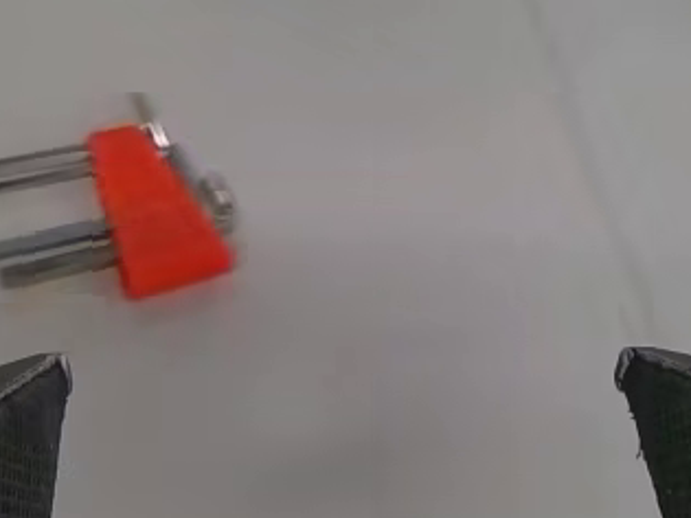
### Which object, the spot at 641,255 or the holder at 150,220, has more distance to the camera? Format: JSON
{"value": "spot at 641,255"}

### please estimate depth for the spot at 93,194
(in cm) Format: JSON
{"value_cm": 23.3}

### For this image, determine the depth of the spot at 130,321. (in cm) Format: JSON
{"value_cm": 21.9}

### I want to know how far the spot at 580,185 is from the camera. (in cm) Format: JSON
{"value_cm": 33.8}

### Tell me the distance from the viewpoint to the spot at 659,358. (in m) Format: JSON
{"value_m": 0.101}

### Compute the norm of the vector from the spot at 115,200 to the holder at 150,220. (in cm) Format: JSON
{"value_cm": 1.1}

